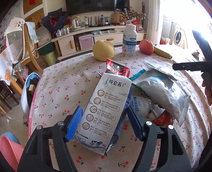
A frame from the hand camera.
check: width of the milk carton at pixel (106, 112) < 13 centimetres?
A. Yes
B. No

A

